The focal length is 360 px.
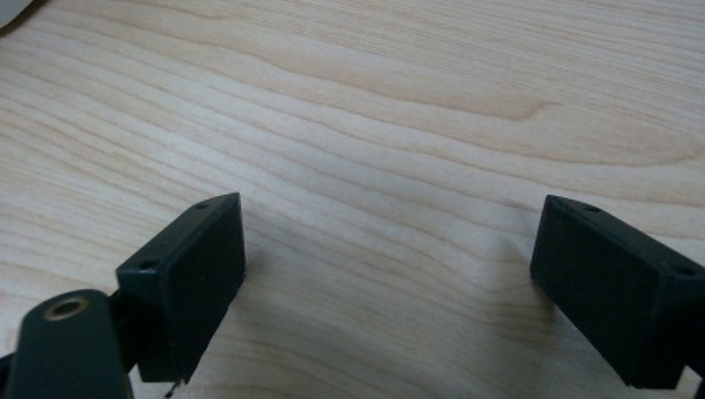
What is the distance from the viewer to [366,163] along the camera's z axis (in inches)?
4.73

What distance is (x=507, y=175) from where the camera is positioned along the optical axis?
0.388 feet

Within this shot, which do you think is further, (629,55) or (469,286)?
(629,55)

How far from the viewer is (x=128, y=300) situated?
0.061 metres

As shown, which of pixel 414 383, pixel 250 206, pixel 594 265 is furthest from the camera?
pixel 250 206

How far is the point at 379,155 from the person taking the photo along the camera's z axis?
122mm

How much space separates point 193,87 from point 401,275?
102mm

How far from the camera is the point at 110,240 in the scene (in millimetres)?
110

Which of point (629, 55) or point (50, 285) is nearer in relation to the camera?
point (50, 285)

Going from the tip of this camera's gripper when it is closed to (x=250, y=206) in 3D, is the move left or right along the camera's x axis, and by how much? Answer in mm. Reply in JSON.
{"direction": "left", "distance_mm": 41}

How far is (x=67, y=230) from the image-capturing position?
111 millimetres

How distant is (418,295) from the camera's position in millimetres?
103

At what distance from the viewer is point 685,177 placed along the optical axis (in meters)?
0.119

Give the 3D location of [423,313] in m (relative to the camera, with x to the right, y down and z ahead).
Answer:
(0.020, 0.032, 0.101)

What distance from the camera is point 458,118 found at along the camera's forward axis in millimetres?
128

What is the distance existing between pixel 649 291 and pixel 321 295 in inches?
2.89

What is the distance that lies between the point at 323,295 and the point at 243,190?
4.3cm

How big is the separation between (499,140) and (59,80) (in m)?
0.166

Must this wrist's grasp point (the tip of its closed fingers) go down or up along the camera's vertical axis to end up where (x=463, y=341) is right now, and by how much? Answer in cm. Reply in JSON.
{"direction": "down", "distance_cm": 3.2}

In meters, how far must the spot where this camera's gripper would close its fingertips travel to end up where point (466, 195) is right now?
0.029

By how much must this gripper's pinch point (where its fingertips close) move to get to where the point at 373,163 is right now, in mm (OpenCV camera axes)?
(-2, -18, 8)

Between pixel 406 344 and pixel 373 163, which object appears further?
pixel 373 163

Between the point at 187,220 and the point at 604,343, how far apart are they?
0.290ft

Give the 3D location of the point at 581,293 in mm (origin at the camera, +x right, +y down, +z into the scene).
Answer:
(49, 20, 76)

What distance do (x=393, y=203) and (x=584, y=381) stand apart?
69 mm

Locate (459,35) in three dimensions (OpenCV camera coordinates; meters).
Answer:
(0.044, -0.067, 0.147)

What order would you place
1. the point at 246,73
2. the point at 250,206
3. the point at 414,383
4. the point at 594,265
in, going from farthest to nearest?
the point at 246,73, the point at 250,206, the point at 414,383, the point at 594,265
